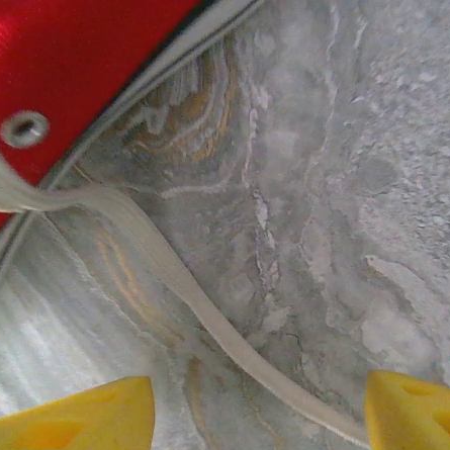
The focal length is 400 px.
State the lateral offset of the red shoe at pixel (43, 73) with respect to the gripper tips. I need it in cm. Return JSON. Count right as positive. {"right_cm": -3.8}
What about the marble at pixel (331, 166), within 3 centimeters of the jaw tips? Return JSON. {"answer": false}
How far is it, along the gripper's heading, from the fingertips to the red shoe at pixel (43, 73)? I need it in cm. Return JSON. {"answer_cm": 0.5}
